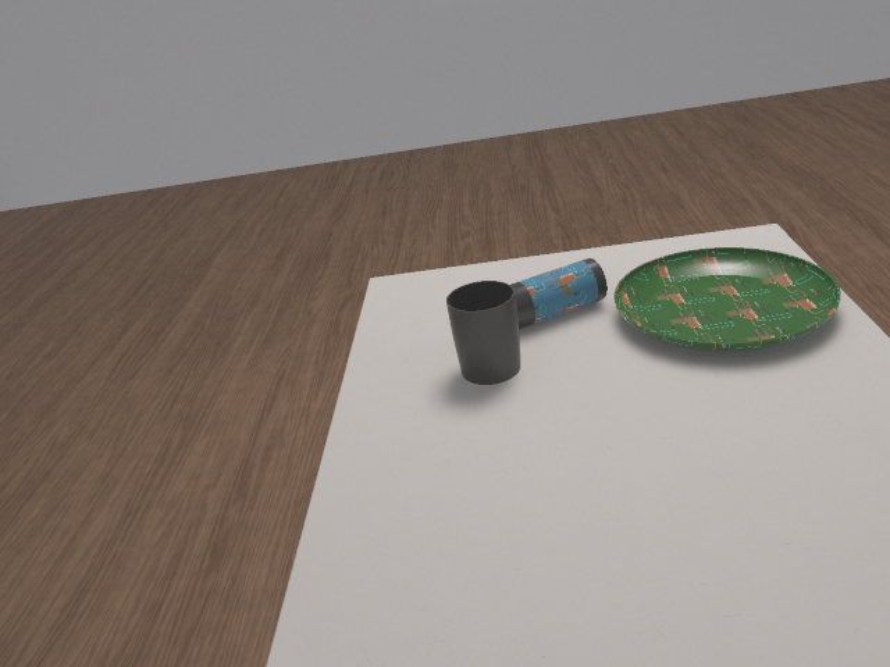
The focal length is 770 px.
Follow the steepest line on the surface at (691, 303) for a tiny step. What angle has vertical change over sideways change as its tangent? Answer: 0°
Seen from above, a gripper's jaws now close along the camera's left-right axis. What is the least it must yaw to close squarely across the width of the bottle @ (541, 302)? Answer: 72°
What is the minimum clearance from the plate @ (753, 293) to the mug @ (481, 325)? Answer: 5.2 in
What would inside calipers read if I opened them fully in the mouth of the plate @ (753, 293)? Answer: 10.6 in
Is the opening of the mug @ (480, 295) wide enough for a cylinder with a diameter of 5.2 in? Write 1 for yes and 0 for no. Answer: 0
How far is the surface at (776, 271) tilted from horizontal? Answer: 25°
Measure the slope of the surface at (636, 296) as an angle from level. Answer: 24°
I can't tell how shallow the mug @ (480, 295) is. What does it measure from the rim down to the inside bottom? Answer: 3.9 in
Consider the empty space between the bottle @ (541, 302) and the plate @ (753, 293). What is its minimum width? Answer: 0.4 in
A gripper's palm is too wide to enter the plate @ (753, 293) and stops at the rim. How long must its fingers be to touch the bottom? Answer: 1.0 in
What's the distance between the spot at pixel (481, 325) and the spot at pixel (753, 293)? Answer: 15.6 in
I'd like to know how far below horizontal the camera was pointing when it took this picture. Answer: 28°
